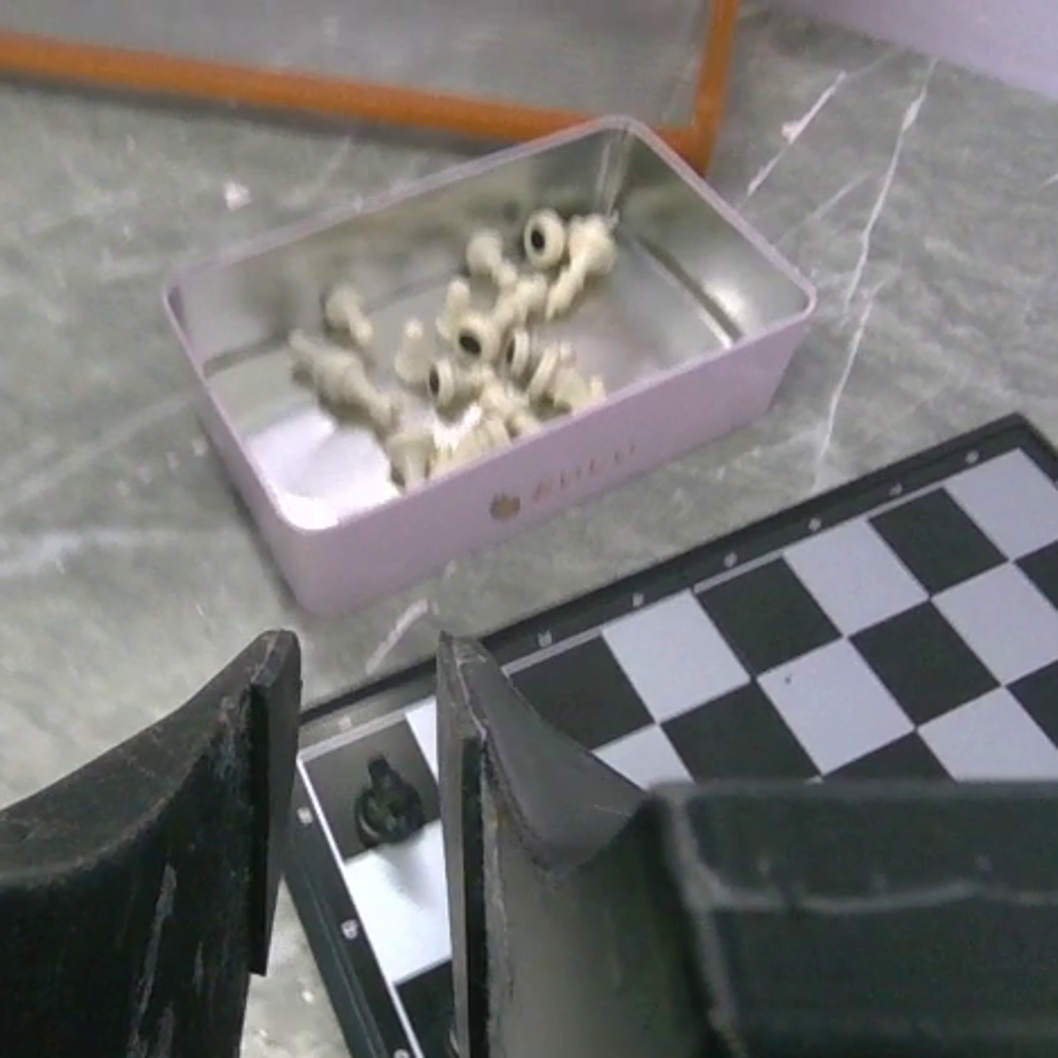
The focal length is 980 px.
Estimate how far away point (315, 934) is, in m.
0.25
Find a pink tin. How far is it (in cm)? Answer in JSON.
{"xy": [683, 328], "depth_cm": 37.1}
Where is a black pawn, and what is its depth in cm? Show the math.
Position in the image: (389, 812)
Edge pixels: (389, 765), (389, 844)
Span in pixels = 844 − 765 = 79 px
Physical span ≈ 2.1 cm
Depth = focal length × physical span / span in pixels = 980 × 2.1 / 79 = 26.1 cm
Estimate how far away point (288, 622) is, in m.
0.31
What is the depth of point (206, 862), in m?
0.09
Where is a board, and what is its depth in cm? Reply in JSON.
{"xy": [941, 627], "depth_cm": 28.9}
